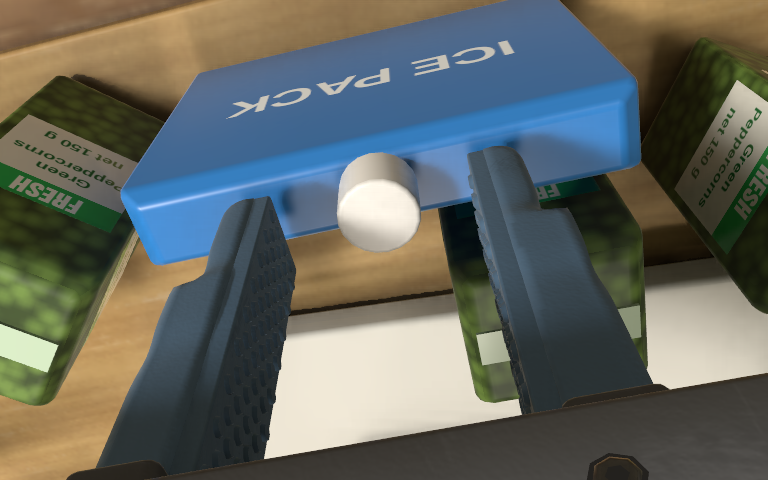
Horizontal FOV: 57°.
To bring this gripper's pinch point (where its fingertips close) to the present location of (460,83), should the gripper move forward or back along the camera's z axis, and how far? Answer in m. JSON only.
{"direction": "forward", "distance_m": 0.024}

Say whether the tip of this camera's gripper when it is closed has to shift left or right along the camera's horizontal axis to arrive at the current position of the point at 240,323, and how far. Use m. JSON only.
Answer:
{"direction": "left", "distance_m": 0.022}

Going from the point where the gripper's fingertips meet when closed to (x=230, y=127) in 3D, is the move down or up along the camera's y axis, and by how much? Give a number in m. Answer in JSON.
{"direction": "up", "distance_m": 0.024}

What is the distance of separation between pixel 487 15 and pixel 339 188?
9.6cm

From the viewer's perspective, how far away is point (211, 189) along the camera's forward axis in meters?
0.16

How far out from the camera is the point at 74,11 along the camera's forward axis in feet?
0.81

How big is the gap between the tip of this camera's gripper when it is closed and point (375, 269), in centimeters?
14.1

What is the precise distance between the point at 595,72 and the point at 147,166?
0.11 meters

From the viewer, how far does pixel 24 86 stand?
0.822 feet

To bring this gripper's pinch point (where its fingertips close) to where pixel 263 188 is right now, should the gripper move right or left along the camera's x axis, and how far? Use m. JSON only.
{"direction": "left", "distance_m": 0.026}

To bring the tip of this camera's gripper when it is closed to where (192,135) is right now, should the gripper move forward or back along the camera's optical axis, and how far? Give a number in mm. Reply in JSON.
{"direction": "forward", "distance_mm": 37}

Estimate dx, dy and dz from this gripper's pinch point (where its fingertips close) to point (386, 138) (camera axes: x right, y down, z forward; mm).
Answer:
(2, -17, 8)

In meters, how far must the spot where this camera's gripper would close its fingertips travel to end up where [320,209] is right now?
0.02

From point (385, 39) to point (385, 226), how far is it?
0.10m

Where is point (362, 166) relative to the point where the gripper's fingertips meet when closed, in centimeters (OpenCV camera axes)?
(-0.3, -1.0, 0.1)

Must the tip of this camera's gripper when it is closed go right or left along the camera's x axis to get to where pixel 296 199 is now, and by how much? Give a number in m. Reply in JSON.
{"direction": "left", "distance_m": 0.019}

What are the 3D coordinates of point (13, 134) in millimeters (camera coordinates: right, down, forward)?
(-106, -30, 202)

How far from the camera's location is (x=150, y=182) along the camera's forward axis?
0.17 meters

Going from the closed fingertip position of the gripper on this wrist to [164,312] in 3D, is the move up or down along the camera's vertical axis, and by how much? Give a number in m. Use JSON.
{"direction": "down", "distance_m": 0.018}

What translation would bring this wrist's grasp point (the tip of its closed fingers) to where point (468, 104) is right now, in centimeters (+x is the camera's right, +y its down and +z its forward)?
(2.1, -2.6, 1.1)
